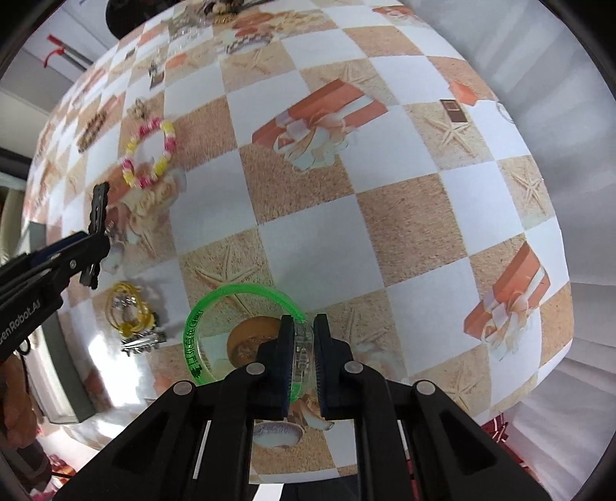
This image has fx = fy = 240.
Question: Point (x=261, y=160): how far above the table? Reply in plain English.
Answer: It's 0.0 centimetres up.

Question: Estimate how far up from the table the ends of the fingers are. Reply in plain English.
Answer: The tips are 1.8 centimetres up.

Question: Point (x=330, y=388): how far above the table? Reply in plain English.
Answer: Its height is 8.0 centimetres.

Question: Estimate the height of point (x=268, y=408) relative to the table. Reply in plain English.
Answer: It's 8.8 centimetres up.

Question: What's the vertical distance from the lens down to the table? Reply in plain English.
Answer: It's 14.8 centimetres up.

